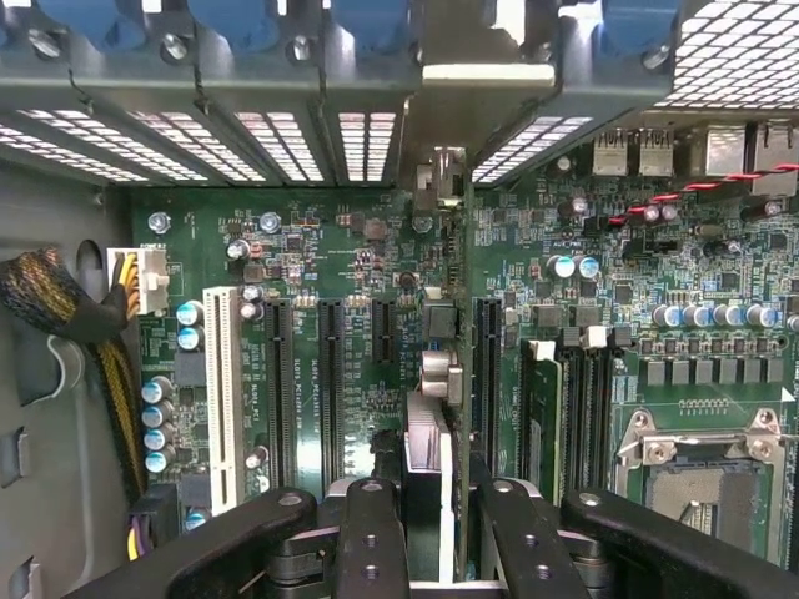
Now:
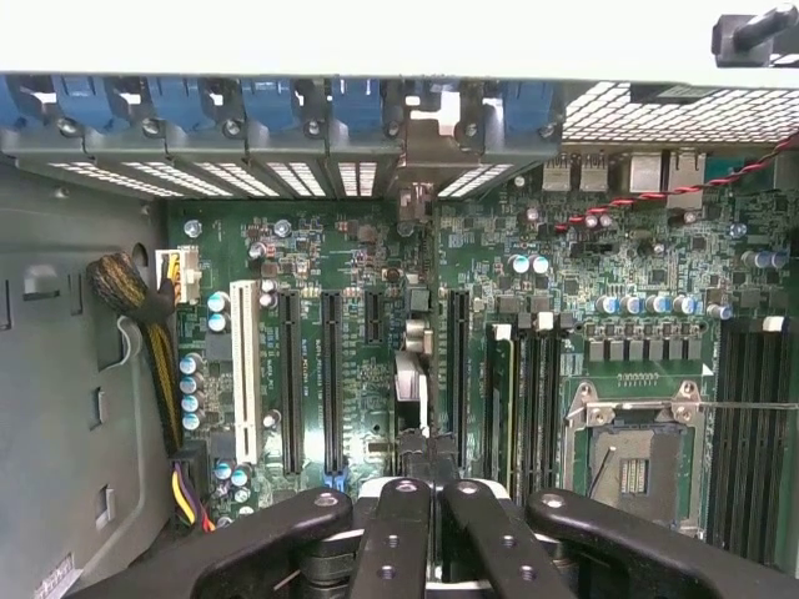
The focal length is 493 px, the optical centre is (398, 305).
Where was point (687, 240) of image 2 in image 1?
[763, 237]
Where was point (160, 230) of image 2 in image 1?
[120, 225]
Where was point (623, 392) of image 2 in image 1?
[686, 422]
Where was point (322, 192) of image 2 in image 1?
[319, 175]
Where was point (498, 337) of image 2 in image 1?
[539, 357]
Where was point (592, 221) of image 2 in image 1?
[653, 213]
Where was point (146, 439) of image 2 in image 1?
[97, 487]
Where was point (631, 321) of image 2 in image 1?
[695, 336]
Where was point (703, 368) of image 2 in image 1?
[782, 393]
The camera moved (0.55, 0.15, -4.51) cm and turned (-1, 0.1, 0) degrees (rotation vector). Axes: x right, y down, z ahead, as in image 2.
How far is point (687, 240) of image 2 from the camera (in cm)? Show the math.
Match in image 1: (763, 237)
Lens distortion: small
Corrected for the turn = (763, 237) rotated by (1, -0.1, 0) degrees = (763, 228)
Parallax in x = 763 − 687 = 76 px
Pixels from centre = 763 − 398 = 365 px
Depth = (focal length × move right − pixels from centre × move ahead) ÷ parallax = (493 × 0.55 − 365 × (-4.51)) ÷ 76 = (271.15 − (-1646.15)) ÷ 76 = 1917.3 ÷ 76 = 25.2 cm
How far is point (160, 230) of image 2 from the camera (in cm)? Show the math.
Match in image 1: (120, 225)
Lens distortion: small
Corrected for the turn = (120, 225) rotated by (1, -0.1, 0) degrees = (118, 216)
Parallax in x = 118 − 160 = -42 px
Pixels from centre = 118 − 398 = -280 px
Depth = (focal length × move right − pixels from centre × move ahead) ÷ parallax = (493 × 0.55 − (-280) × (-4.51)) ÷ (-42) = (271.15 − 1262.8) ÷ (-42) = -991.65 ÷ (-42) = 23.6 cm
